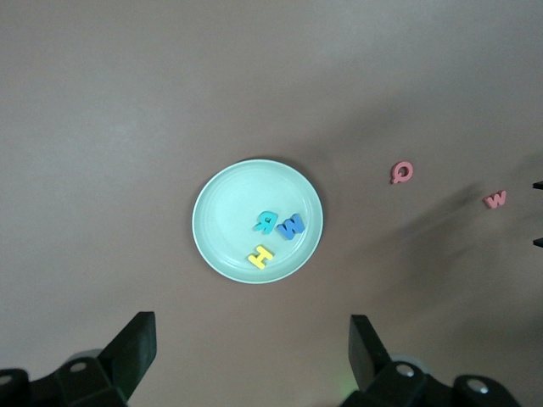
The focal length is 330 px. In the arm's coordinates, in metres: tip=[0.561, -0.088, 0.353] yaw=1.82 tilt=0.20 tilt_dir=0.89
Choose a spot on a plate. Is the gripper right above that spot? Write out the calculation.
Plate: at (238, 205)
Going straight down, the gripper lands at: (240, 192)
Gap right in the image ~ -0.003 m
Gap up in the image ~ -0.021 m
Image right, in the arm's axes = (cos(yaw), sin(yaw)) = (cos(1.82), sin(1.82)) = (-0.247, 0.969)
Image up, in the arm's axes = (-sin(yaw), cos(yaw)) = (-0.969, -0.247)
Move = gap right * image right + gap up * image up = -0.003 * (-0.247, 0.969) + (-0.021) * (-0.969, -0.247) = (0.021, 0.002) m
New position = tip + move = (0.561, -0.088) + (0.021, 0.002) = (0.582, -0.086) m
Distance to move = sqrt(0.021**2 + 0.002**2) = 0.021 m
Lined up (within 0.02 m)? 0.021 >= 0.02, so no
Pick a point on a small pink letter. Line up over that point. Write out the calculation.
Small pink letter: at (400, 175)
Going straight down, the gripper lands at: (240, 192)
Gap right in the image ~ 0.259 m
Gap up in the image ~ 0.017 m
Image right, in the arm's axes = (cos(yaw), sin(yaw)) = (cos(1.82), sin(1.82)) = (-0.247, 0.969)
Image up, in the arm's axes = (-sin(yaw), cos(yaw)) = (-0.969, -0.247)
Move = gap right * image right + gap up * image up = 0.259 * (-0.247, 0.969) + 0.017 * (-0.969, -0.247) = (-0.080, 0.247) m
New position = tip + move = (0.561, -0.088) + (-0.080, 0.247) = (0.481, 0.159) m
Distance to move = sqrt((-0.080)**2 + 0.247**2) = 0.260 m
Lined up already (within 0.02 m)? 0.260 >= 0.02, so no
